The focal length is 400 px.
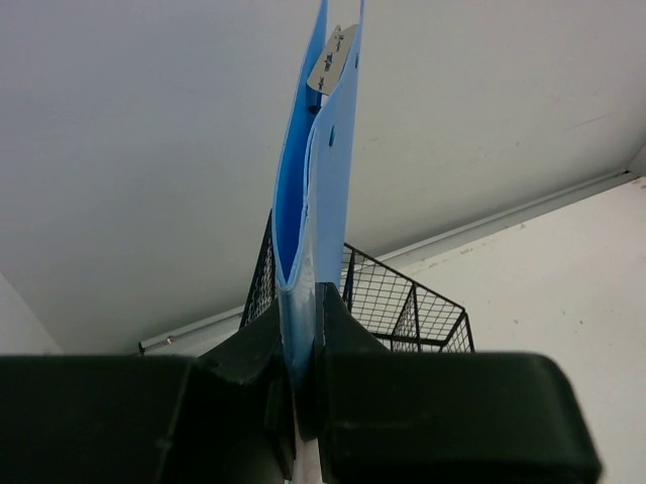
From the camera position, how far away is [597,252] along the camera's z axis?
2.359ft

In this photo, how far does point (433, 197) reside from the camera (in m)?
0.680

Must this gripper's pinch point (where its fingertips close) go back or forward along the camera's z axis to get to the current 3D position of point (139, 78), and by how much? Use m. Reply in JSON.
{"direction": "forward", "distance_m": 0.190}

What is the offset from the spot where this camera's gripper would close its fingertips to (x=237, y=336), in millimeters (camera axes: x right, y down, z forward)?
(-15, 4, -57)

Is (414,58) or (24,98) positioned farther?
(414,58)

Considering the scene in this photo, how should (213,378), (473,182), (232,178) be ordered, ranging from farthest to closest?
(473,182) → (232,178) → (213,378)

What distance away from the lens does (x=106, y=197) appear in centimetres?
39.6

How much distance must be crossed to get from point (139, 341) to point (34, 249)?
0.679 feet

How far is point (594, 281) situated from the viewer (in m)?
0.666

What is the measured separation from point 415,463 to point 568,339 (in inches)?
26.15

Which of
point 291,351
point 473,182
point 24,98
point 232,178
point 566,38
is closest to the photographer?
point 291,351

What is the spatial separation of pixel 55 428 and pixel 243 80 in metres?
0.402

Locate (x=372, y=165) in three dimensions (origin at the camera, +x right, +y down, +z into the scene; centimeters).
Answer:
(6.6, -11.5, 55.7)

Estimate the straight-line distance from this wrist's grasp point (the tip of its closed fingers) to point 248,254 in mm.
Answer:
413

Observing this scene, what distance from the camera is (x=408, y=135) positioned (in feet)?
1.807

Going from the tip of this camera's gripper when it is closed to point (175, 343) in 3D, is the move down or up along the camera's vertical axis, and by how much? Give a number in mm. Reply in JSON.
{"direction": "down", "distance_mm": 116}

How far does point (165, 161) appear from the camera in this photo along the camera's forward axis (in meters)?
0.401

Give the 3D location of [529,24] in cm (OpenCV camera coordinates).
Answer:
(27.3, -29.8, 52.2)

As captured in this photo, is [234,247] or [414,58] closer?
[414,58]

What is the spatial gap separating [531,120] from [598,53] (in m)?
0.139

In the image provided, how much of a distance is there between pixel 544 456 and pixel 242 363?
2.16 inches

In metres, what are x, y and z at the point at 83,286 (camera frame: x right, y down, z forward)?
(-0.281, 0.046, 0.453)

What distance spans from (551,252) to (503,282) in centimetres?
14.1

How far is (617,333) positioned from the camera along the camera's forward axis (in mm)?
594

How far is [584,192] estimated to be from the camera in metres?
0.897

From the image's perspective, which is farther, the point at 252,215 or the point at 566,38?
the point at 566,38

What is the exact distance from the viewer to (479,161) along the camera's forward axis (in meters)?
0.676
